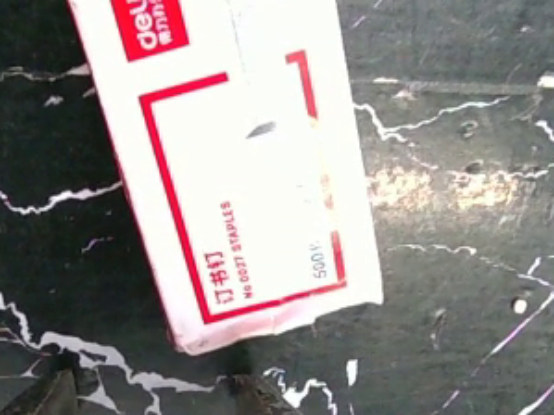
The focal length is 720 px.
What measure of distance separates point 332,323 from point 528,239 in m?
0.04

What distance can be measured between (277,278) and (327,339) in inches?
1.06

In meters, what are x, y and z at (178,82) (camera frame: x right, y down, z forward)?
(-0.016, -0.019, 0.115)

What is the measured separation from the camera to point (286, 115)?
11.9cm

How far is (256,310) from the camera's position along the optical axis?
13.1 centimetres

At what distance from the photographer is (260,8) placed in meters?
0.11

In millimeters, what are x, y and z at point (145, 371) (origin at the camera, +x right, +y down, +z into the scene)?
(-27, 34, 145)

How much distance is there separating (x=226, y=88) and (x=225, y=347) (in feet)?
0.18

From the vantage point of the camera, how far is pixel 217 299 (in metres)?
0.13

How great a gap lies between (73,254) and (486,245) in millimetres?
80

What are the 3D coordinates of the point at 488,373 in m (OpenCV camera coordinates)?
(0.044, 0.036, 0.159)

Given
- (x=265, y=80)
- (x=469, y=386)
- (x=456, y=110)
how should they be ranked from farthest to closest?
(x=469, y=386) > (x=456, y=110) > (x=265, y=80)

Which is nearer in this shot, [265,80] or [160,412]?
[265,80]

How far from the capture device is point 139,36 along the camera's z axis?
11.2 cm

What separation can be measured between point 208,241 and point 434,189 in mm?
45

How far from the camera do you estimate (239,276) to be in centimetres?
12.8

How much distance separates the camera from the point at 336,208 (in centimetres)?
12.8

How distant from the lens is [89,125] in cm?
12.6

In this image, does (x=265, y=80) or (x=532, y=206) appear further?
(x=532, y=206)

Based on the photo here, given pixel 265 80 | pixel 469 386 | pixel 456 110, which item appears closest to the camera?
pixel 265 80

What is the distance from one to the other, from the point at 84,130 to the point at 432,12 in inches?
2.44

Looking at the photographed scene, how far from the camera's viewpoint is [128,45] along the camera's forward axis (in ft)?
0.37

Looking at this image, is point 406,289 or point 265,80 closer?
point 265,80
